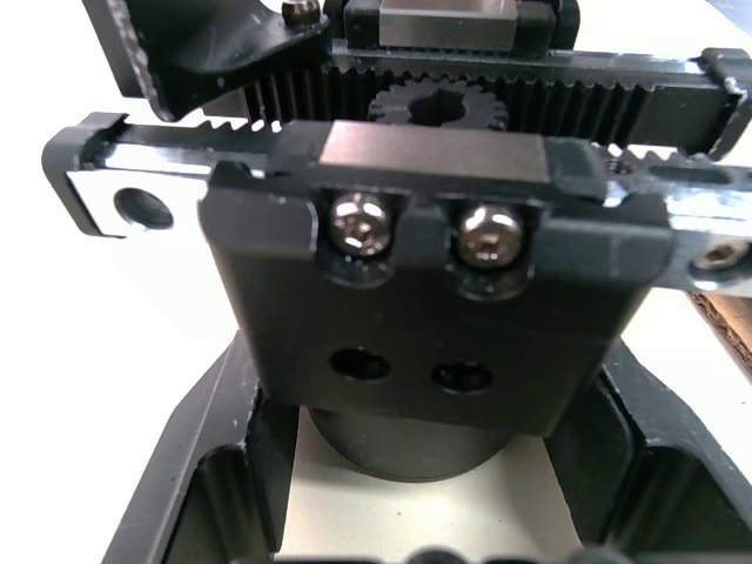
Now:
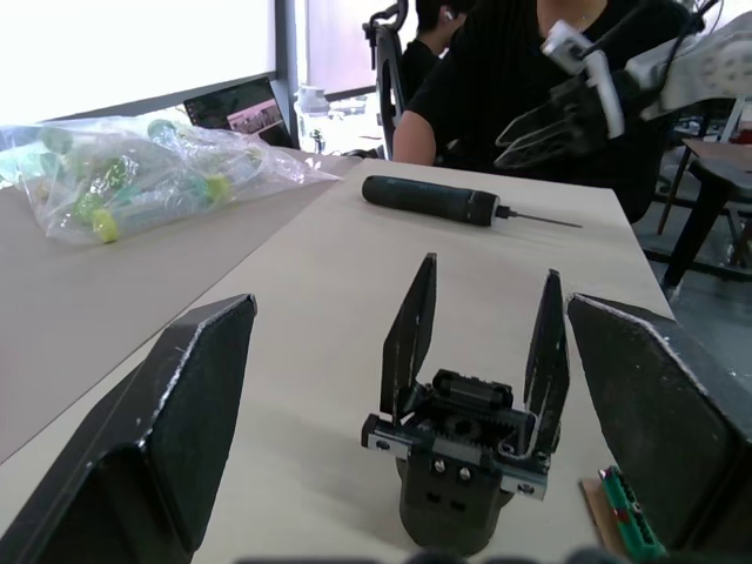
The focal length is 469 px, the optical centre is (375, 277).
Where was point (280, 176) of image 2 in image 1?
out of view
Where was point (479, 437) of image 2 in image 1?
[506, 125]
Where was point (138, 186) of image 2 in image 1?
out of view
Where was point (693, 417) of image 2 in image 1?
on the gripper
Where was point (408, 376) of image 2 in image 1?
moved
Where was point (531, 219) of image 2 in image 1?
out of view
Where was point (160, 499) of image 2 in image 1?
on the gripper
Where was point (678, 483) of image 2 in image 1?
on the gripper
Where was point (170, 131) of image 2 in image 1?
out of view
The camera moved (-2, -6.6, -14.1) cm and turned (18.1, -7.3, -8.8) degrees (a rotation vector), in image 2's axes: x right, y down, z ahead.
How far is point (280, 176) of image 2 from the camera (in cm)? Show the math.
Match in image 1: out of view, so can't triangulate
Depth by eye ~ 62.4 cm
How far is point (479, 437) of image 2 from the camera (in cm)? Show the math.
Match in image 1: (506, 125)
Lens distortion: small
Corrected for the turn = (506, 125) rotated by (-18.1, 7.3, 8.8) degrees = (577, 301)
Disparity in y = 301 - 437 = -136 px
Pixels from centre = 301 - 277 = 24 px
Depth = (focal length * move down - pixels from centre * move ahead) / disparity = (469 * (-6.6) - 24 * (-14.1)) / (-136) = (-3095.4 - (-338.4)) / (-136) = -2757 / (-136) = 20.3 cm
